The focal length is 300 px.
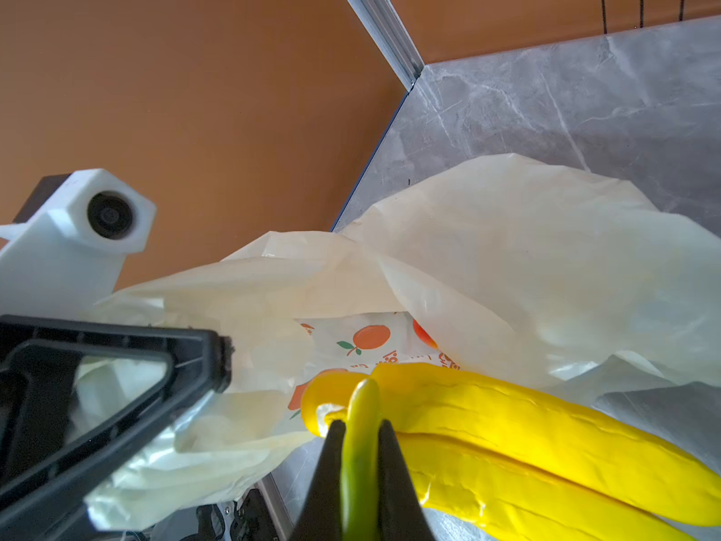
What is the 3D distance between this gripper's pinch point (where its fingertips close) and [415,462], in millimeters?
40

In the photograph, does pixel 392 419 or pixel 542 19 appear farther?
pixel 542 19

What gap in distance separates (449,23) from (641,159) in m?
0.379

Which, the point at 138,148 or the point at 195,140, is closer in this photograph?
the point at 138,148

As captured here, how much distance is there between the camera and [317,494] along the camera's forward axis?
67 millimetres

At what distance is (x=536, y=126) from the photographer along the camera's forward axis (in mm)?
380

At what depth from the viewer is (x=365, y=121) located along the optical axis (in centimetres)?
61.7

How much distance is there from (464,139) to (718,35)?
25.9 cm

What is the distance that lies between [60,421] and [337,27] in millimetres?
621

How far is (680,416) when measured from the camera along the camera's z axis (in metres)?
0.220

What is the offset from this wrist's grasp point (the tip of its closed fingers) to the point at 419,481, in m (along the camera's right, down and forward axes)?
(0.022, 0.027, 0.022)

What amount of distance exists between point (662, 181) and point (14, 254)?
0.452 metres

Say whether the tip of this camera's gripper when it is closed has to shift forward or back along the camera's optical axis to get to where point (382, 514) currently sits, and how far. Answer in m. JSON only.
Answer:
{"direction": "back", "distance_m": 0.030}

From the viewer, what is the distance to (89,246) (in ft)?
0.459

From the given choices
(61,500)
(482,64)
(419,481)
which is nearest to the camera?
(61,500)

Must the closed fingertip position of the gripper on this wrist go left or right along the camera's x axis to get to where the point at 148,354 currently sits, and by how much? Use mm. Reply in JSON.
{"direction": "left", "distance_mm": 66}

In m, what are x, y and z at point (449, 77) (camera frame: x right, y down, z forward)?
(0.158, -0.320, 0.526)

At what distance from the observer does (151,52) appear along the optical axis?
1.321 ft

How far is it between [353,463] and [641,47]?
0.495 m

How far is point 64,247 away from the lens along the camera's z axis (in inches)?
5.32

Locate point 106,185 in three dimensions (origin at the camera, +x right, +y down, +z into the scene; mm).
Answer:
(-117, -37, 141)

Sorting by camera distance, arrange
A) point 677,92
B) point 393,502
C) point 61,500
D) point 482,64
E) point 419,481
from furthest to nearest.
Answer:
point 482,64
point 677,92
point 419,481
point 61,500
point 393,502

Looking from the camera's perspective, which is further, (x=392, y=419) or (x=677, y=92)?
(x=677, y=92)

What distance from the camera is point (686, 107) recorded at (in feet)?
0.928

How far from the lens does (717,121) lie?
0.867ft

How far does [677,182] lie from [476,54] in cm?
38.8

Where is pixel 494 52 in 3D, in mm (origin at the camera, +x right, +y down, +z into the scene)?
(225, -342, 496)
